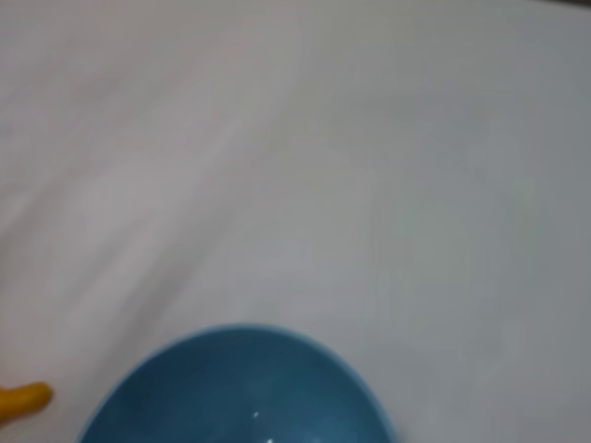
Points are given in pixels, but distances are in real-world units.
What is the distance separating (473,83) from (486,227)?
0.384 feet

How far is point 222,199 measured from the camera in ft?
1.27

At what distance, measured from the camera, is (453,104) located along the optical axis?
39.3 cm

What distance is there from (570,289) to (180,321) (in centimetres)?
22.8

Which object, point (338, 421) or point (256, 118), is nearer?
point (338, 421)

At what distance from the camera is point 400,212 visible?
0.36 m

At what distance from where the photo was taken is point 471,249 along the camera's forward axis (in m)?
0.34

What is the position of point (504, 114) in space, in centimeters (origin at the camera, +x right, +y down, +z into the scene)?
(14.0, -7.2, 38.1)

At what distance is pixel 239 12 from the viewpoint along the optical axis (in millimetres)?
485

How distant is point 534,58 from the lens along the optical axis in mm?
406

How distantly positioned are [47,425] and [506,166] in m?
0.32

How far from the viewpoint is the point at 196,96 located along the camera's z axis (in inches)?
17.27

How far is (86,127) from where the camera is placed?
1.471 feet

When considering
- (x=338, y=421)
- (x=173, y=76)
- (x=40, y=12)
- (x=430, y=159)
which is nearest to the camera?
(x=338, y=421)

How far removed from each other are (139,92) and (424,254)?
262 millimetres

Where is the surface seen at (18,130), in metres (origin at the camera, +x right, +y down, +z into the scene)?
(-0.226, -0.075, 0.470)

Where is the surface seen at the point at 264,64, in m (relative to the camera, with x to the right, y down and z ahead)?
(-0.025, -0.123, 0.446)

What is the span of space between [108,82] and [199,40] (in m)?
0.08

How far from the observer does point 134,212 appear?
0.39 metres

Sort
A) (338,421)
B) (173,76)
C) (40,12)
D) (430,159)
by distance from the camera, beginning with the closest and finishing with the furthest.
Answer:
(338,421) → (430,159) → (173,76) → (40,12)

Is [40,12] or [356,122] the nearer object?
[356,122]

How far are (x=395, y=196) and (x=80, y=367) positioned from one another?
22.0 cm

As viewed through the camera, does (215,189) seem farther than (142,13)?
No
